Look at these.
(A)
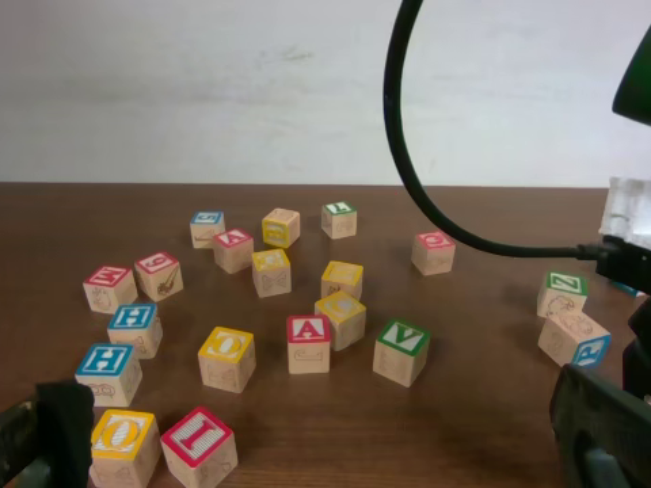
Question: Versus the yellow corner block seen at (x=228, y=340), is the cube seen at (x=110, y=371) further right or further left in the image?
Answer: Left

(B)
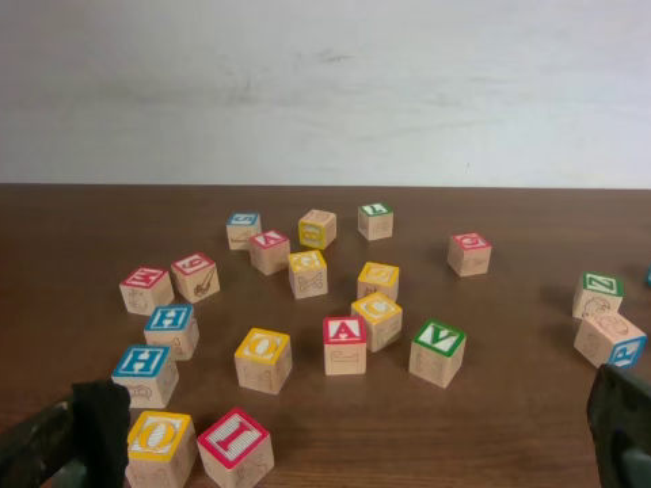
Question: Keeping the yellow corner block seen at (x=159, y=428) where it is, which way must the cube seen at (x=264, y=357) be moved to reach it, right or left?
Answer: Left

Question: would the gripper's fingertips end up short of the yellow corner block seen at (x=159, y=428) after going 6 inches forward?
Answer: No

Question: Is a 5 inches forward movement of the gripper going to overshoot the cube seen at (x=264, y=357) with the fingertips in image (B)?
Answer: No

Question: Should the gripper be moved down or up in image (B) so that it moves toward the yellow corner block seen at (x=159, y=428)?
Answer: Down

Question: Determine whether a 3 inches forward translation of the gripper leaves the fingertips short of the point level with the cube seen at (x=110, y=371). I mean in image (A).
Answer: Yes

